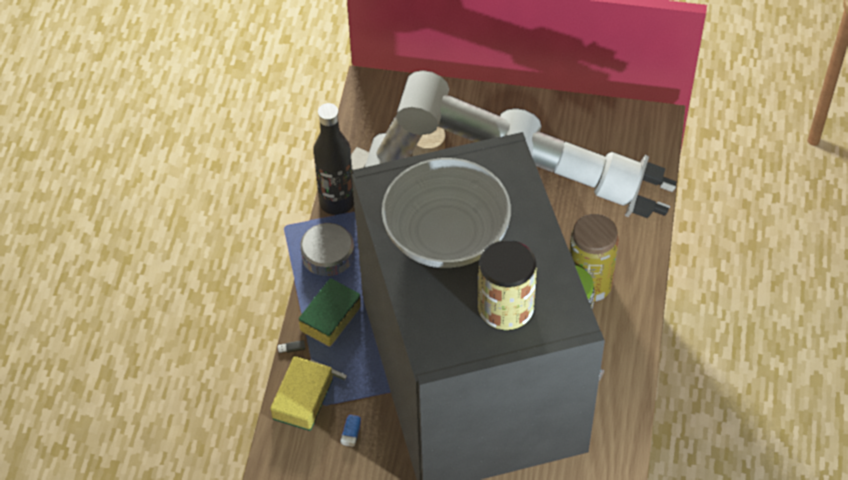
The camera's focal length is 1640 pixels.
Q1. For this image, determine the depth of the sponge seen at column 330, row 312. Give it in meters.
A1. 2.5

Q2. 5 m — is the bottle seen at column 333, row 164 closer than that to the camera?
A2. yes

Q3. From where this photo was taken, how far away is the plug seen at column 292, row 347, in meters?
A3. 2.5

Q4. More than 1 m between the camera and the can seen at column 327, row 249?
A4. yes

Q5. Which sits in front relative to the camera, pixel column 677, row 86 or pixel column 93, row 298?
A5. pixel column 677, row 86

